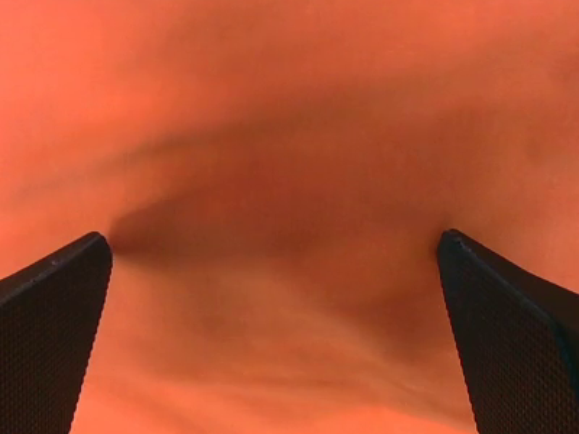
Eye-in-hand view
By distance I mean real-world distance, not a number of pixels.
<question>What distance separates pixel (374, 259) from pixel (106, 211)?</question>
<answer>Roughly 73mm</answer>
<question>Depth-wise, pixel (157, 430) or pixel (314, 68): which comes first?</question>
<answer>Pixel (314, 68)</answer>
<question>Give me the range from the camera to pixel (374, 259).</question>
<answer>Roughly 145mm</answer>
